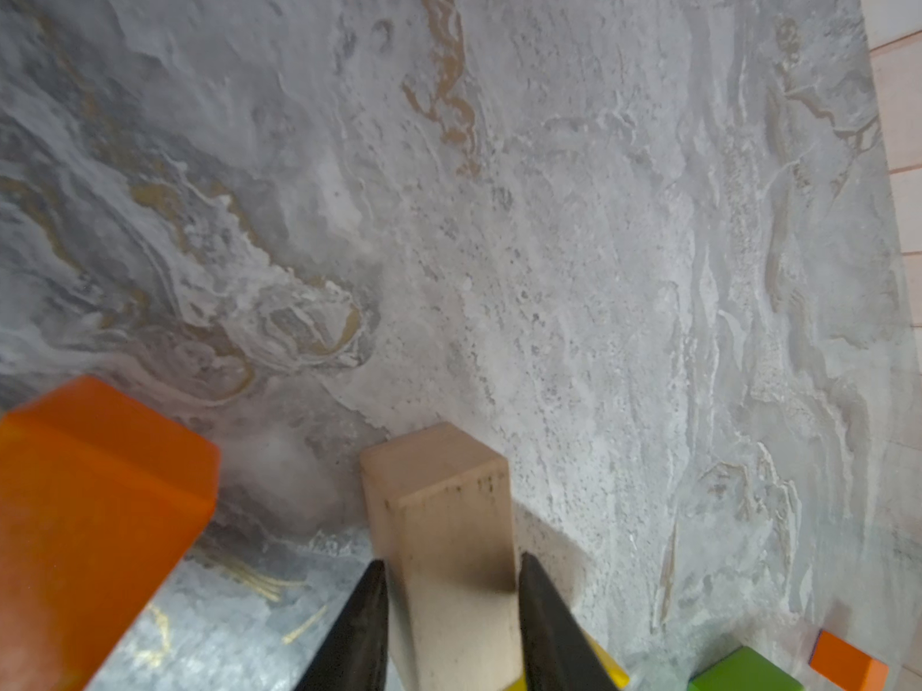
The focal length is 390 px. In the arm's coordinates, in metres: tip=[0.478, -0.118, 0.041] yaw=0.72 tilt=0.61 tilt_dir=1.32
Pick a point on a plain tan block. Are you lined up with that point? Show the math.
Plain tan block: at (443, 527)
Spot straight below the gripper: (453, 572)
Offset right in the image: about -0.007 m
Offset up in the image: about 0.017 m
Image right, in the arm's axes = (cos(yaw), sin(yaw)) = (cos(0.72), sin(0.72)) = (0.752, 0.659)
Image up, in the arm's axes = (-sin(yaw), cos(yaw)) = (-0.659, 0.752)
Move = offset right * image right + offset up * image up = -0.007 * (0.752, 0.659) + 0.017 * (-0.659, 0.752) = (-0.016, 0.008) m
New position = tip + move = (0.478, -0.118) + (-0.016, 0.008) = (0.462, -0.110) m
Length of the move = sqrt((-0.016)^2 + 0.008^2) = 0.018 m
Lined up (within 0.02 m)? 0.018 < 0.02, so yes
